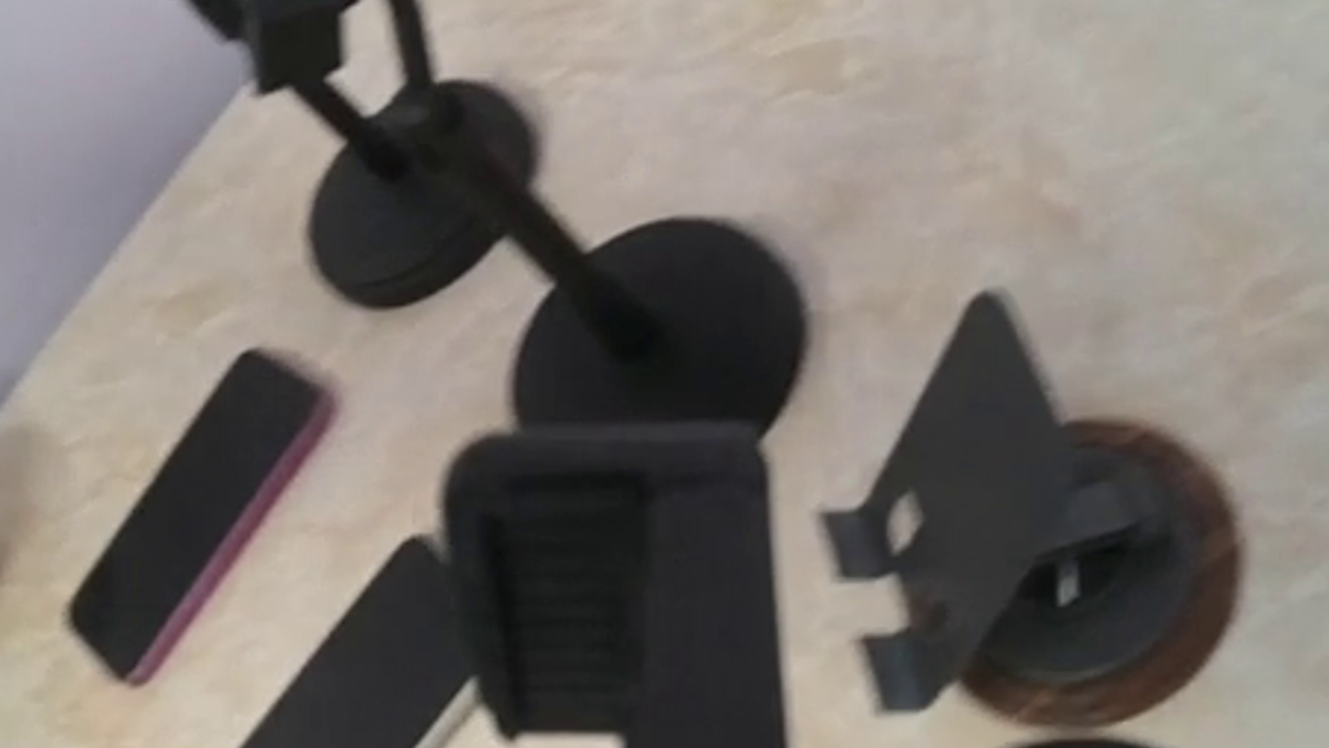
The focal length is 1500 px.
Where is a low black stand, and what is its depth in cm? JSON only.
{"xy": [1115, 522], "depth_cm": 38.6}
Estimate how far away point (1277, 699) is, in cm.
37.0
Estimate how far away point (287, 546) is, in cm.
59.3
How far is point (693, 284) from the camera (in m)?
0.520
